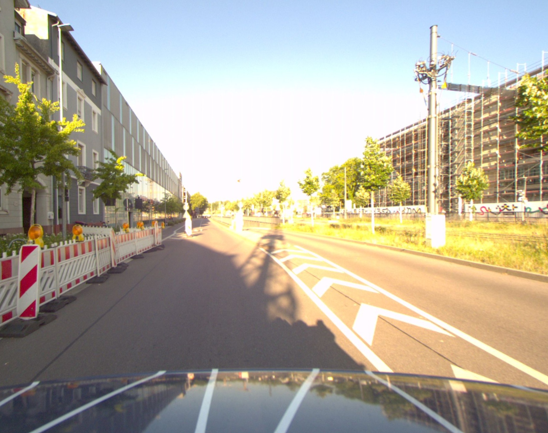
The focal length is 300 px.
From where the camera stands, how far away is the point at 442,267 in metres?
9.58

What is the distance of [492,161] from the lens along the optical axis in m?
55.6

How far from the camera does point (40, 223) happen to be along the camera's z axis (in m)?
16.8

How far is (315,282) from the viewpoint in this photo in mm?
7404

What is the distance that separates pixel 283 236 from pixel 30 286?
2007 cm

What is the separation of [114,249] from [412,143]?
72.6 m

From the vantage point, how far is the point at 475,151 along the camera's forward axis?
5866cm

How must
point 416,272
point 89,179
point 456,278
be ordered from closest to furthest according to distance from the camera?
1. point 456,278
2. point 416,272
3. point 89,179

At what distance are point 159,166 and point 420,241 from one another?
62620 millimetres

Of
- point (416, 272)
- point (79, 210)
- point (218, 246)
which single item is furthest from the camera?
point (79, 210)

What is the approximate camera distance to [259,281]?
7.47 metres

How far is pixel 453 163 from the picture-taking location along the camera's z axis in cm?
5905

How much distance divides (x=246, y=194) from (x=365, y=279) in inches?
2417

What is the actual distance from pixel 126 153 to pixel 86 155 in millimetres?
14671

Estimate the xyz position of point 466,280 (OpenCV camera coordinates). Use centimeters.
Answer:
(430, 149, 796)

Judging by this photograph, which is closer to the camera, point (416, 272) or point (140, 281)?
point (140, 281)

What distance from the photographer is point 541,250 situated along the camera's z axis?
10.9 meters

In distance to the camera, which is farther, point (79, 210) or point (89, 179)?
point (89, 179)

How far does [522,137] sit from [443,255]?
4.14 meters

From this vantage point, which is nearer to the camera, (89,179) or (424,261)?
(424,261)

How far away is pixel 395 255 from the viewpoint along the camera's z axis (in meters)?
12.2

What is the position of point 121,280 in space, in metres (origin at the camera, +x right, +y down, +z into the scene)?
(-4.13, 1.73, 7.35)

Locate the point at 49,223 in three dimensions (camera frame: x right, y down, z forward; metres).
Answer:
(-14.75, 0.45, 17.01)
